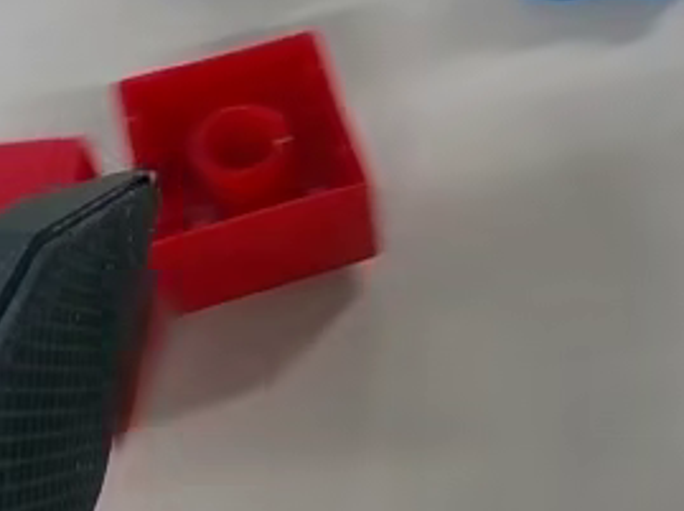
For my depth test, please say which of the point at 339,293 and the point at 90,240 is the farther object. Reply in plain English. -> The point at 339,293 is farther.
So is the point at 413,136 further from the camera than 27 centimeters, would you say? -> No
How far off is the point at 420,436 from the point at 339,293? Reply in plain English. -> ~2.7 centimeters
